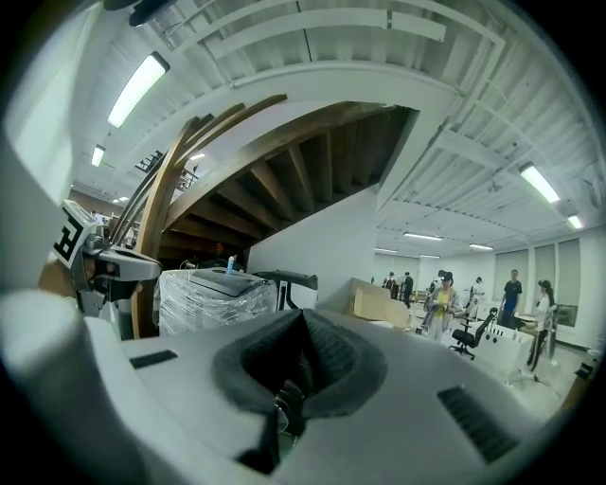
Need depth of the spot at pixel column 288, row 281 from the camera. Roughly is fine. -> 136 centimetres
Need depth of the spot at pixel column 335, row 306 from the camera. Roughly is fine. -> 176 centimetres
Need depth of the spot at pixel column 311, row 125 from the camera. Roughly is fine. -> 72 centimetres
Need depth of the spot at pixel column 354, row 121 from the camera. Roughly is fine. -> 79 centimetres
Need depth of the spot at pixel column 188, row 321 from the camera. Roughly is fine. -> 53 centimetres
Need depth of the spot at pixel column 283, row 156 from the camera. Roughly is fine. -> 89 centimetres
